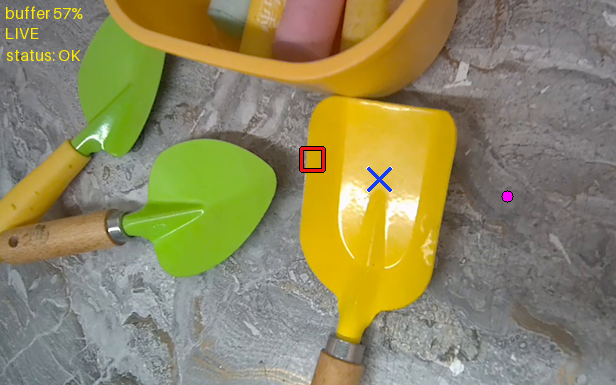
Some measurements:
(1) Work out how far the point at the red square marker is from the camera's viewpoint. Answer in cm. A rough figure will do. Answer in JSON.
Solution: {"result_cm": 20}
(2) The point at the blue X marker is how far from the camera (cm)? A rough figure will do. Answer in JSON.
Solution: {"result_cm": 19}
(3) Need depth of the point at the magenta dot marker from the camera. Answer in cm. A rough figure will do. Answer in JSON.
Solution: {"result_cm": 17}
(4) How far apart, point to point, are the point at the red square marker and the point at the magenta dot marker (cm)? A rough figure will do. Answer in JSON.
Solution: {"result_cm": 9}
